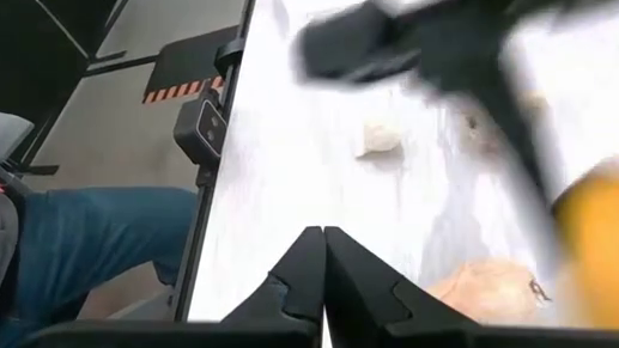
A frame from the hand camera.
From this vantage point, how far off is pixel 266,130 (inches)? Format: JSON
Answer:
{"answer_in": 14.6}
How far away does pixel 575,206 sit from the point where this was shot (inches)? Format: JSON
Answer:
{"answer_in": 5.0}
Let me know whether pixel 283,80 is farther from the camera than 30 inches. Format: JSON
Answer:
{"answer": false}
Work out how far pixel 320,132 is from the camera's viewpoint. [inches] Format: JSON
Answer:
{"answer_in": 13.9}
I'm trying to figure out how much farther back pixel 146,65 is than pixel 419,213. Any idea (inches)? Format: JSON
Answer:
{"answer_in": 72.4}
How far away does pixel 389,238 sit from the point where this was shot (inches)? Format: JSON
Answer:
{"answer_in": 10.9}
